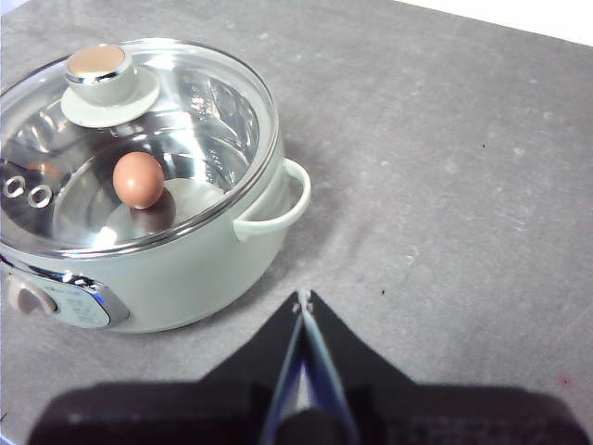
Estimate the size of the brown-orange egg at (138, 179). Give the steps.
True size: about 5.0 cm
Endpoints: (138, 152), (138, 209)
Size in the image = 209 - 152 = 57 px
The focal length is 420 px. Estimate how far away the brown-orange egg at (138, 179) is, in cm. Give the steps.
Distance from the camera = focal length * true size / size in the image = 420 * 5.0 / 57 = 36.8 cm
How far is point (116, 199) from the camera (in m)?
0.42
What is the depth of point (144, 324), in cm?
32.3
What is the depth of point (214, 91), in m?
0.39
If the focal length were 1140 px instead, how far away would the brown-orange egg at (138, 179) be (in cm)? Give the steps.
Distance from the camera = focal length * true size / size in the image = 1140 * 5.0 / 57 = 100.0 cm
